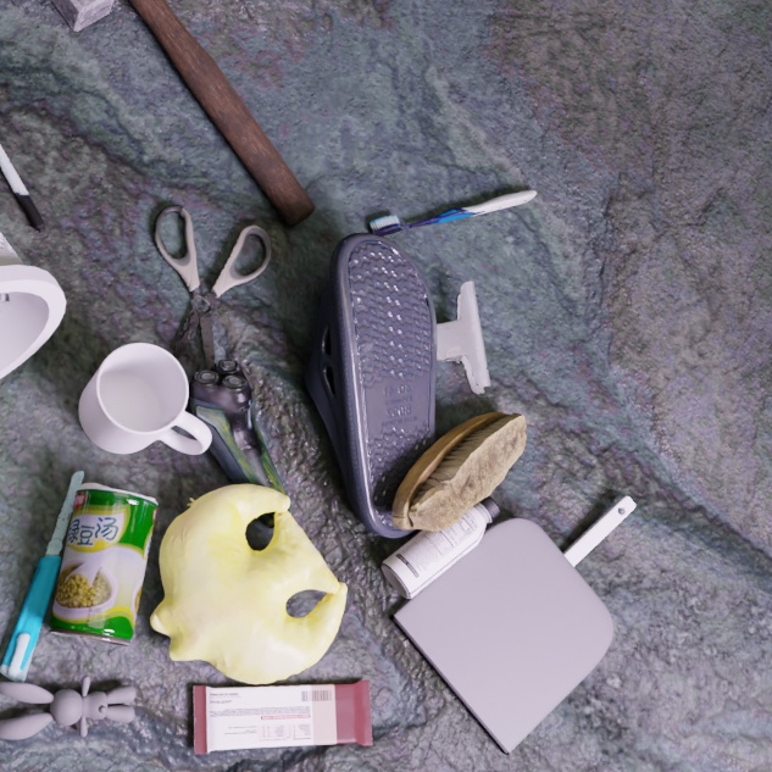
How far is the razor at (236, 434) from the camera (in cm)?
95.3
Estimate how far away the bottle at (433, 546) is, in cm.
99.4
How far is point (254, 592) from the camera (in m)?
0.892
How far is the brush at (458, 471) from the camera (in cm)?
98.9
